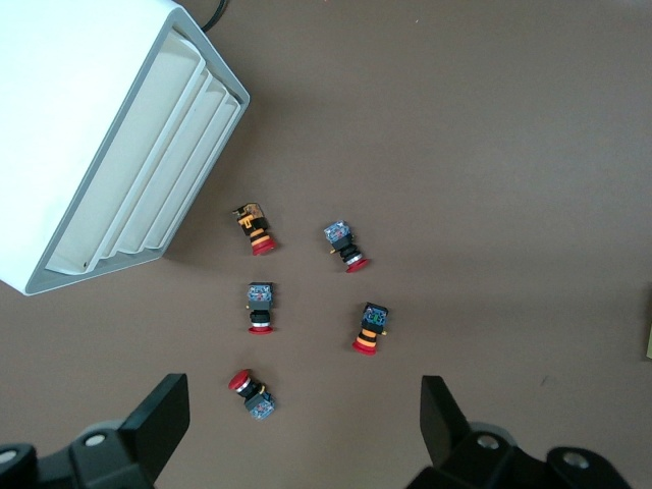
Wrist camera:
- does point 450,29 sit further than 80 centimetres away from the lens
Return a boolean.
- false
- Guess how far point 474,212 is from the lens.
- roughly 61.5 centimetres
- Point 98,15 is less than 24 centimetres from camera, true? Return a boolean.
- false
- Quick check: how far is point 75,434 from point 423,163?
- roughly 72.4 centimetres
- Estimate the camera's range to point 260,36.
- roughly 59.0 centimetres
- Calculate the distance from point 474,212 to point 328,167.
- roughly 23.8 centimetres
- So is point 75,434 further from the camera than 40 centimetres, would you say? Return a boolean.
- true
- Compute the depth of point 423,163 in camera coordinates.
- roughly 60.8 centimetres
